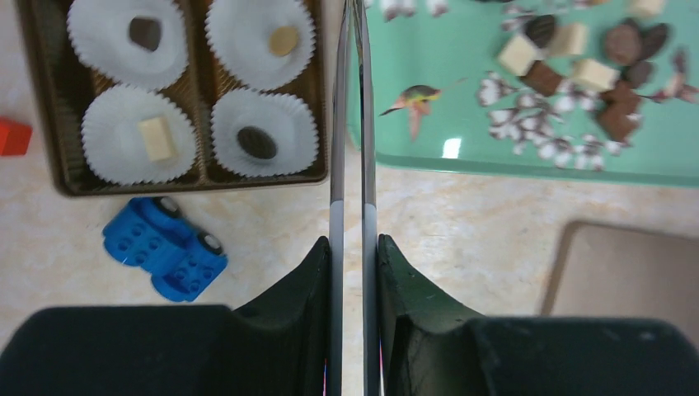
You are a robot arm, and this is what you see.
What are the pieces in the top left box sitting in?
Each piece sits in a white ruffled paper cup.
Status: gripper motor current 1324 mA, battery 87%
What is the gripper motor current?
1324 mA
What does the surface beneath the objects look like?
It is a pale, cream-coloured surface with a mottled, stone-like pattern.
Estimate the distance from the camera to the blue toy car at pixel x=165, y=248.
28.6 centimetres.
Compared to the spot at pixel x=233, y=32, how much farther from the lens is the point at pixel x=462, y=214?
7.8 centimetres.
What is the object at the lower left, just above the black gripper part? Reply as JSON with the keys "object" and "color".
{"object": "toy vehicle", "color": "blue"}
